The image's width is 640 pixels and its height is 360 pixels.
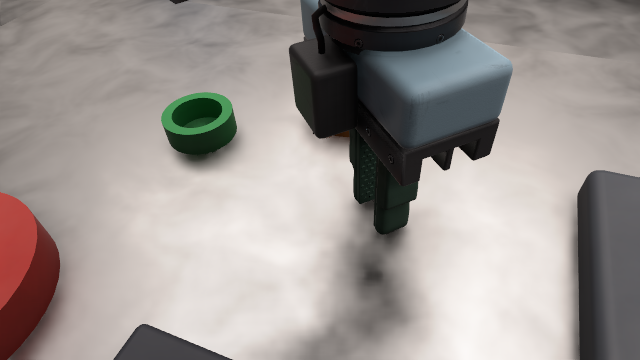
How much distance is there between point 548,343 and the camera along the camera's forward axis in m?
0.22

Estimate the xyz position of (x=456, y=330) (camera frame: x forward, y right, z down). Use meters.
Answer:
(0.226, 0.072, 0.079)

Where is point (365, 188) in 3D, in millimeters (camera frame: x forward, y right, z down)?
(281, 30, 6)

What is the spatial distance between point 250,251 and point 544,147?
9.04 inches

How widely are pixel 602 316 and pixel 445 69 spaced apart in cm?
14.5

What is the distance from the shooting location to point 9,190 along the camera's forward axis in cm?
31.7

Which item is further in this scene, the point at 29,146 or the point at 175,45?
the point at 175,45

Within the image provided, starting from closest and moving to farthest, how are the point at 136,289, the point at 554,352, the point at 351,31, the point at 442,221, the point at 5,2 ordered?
the point at 351,31, the point at 554,352, the point at 136,289, the point at 442,221, the point at 5,2

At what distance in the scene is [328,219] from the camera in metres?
0.28

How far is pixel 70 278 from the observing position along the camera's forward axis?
0.26m

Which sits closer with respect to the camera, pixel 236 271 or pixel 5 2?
pixel 236 271

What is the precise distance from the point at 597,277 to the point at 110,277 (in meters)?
0.27

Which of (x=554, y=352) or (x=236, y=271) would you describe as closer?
(x=554, y=352)

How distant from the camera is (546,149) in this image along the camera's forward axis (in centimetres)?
32.1

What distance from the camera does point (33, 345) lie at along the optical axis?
23.1 centimetres

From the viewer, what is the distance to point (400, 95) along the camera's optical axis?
0.513 ft

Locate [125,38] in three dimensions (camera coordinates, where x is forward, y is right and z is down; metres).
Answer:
(0.481, -0.218, -0.158)

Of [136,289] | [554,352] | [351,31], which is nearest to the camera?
[351,31]

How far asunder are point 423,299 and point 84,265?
0.676 ft

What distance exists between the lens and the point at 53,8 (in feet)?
1.80

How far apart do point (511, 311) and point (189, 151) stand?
247 millimetres

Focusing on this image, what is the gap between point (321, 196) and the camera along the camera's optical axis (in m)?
0.30

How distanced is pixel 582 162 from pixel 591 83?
0.11 meters
